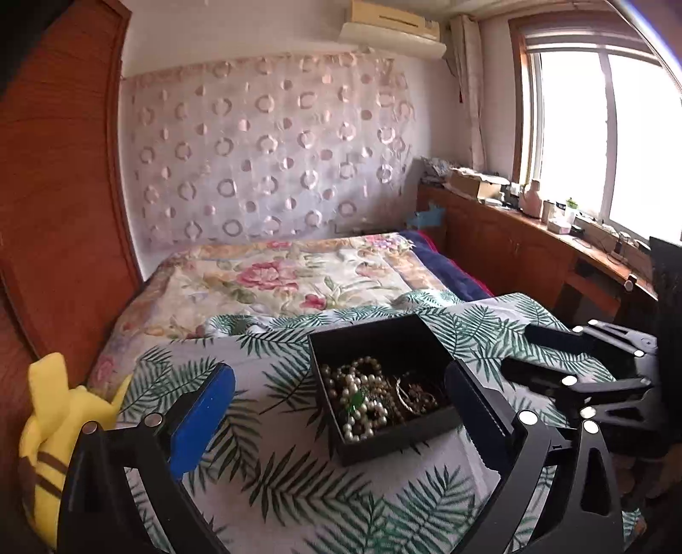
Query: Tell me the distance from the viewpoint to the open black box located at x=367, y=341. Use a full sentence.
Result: The depth at the open black box located at x=367, y=341 is 11.2in.
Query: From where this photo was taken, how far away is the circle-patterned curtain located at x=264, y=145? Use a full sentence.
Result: From where the picture was taken, the circle-patterned curtain located at x=264, y=145 is about 65.8in away.
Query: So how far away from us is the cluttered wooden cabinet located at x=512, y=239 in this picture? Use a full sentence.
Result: Along the camera's viewing axis, the cluttered wooden cabinet located at x=512, y=239 is 51.1in out.
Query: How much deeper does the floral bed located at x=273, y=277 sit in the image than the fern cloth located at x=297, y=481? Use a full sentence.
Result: Measured from the camera, the floral bed located at x=273, y=277 sits behind the fern cloth located at x=297, y=481 by 35.4in.
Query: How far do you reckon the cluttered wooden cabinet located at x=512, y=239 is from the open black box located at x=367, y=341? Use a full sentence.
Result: The real-world distance between the cluttered wooden cabinet located at x=512, y=239 and the open black box located at x=367, y=341 is approximately 57.3in.
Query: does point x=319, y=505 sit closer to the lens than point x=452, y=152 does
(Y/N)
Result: Y
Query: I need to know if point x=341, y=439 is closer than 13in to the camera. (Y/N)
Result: Y
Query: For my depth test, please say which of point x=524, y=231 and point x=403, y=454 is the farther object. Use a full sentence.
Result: Checking point x=524, y=231 against point x=403, y=454, the farther from the camera turns out to be point x=524, y=231.
